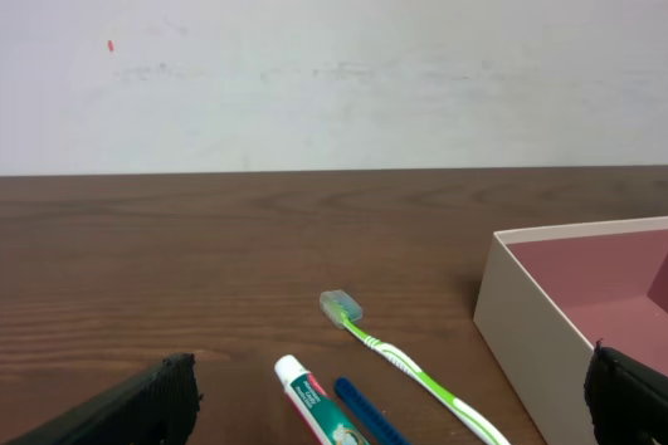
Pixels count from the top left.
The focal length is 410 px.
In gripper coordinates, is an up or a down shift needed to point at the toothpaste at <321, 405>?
Down

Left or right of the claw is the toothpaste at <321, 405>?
Left

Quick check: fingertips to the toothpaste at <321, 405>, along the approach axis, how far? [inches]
4.3 inches

